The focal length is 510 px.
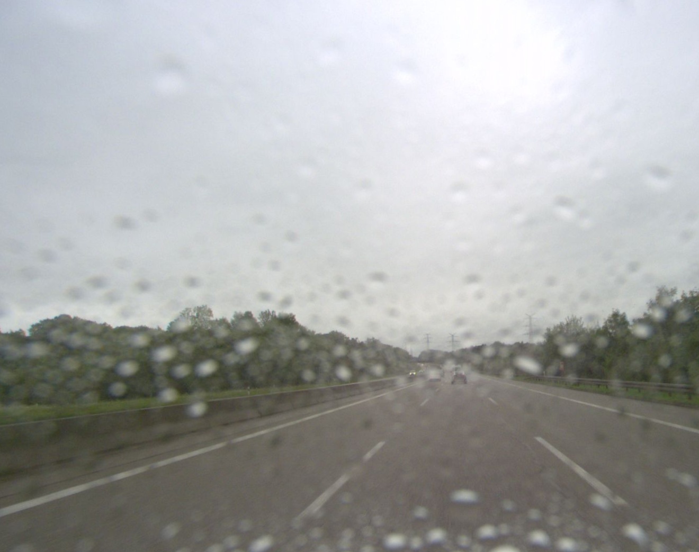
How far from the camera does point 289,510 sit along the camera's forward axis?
570 centimetres

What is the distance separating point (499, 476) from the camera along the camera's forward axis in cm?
680

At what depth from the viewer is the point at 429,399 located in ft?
92.4

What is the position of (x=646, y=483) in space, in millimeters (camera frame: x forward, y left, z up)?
(5771, -3857, -2627)

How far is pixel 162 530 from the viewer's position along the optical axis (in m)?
5.28

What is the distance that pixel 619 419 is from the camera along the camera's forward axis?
1377cm

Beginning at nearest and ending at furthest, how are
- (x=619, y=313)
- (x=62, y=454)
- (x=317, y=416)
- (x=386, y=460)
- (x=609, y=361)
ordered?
(x=386, y=460), (x=62, y=454), (x=317, y=416), (x=609, y=361), (x=619, y=313)

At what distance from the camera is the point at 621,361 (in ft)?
132

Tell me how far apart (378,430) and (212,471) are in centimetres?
591

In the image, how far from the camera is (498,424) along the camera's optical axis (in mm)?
13728

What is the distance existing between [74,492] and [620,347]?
43594mm

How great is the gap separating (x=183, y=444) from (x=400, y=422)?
604 centimetres

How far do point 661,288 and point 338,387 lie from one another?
2894 cm

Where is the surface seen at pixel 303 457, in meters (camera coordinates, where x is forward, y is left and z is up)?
(9.42, 0.83, -3.31)

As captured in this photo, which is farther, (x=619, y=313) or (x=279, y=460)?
(x=619, y=313)

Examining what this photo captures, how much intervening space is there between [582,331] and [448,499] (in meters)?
60.7

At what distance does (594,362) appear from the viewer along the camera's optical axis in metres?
48.4

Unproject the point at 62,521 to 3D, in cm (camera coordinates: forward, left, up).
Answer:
(590, 305, -266)

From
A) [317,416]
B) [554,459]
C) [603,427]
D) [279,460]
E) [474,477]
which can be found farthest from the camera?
[317,416]

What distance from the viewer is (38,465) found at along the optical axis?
971 centimetres

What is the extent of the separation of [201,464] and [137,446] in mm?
3677

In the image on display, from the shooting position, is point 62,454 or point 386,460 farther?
point 62,454

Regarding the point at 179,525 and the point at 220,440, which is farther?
the point at 220,440
